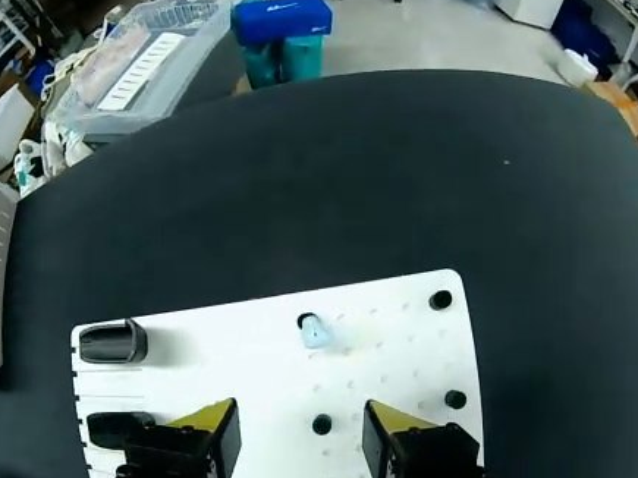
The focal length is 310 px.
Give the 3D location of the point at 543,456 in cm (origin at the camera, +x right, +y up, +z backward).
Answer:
(16.8, -14.6, -13.6)

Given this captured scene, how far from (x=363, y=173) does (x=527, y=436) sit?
0.225 metres

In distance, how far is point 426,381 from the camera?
16.1 cm

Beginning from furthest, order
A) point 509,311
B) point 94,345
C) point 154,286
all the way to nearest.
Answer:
1. point 154,286
2. point 509,311
3. point 94,345

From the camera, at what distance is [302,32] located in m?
0.955

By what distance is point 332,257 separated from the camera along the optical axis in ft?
0.661

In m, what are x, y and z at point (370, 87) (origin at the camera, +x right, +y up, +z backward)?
(0.048, 0.141, -0.259)

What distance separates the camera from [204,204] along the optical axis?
22.5 centimetres

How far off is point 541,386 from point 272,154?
26.6cm

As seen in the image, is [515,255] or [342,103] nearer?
[515,255]

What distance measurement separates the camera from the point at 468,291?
18.6cm

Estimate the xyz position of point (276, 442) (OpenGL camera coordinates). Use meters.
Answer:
(-0.024, -0.119, -0.153)

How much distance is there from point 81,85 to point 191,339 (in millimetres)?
798

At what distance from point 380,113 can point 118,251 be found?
247 mm

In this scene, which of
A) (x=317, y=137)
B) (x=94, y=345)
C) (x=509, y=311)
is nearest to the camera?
(x=94, y=345)

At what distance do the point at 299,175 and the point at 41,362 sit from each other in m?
0.296

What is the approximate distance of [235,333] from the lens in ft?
0.589

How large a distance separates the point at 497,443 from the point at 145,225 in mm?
309

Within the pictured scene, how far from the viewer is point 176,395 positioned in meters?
0.167

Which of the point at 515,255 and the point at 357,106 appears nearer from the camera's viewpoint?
the point at 515,255

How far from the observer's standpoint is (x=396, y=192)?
0.216 metres

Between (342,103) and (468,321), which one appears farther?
(342,103)

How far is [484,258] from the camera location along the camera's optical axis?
194 millimetres
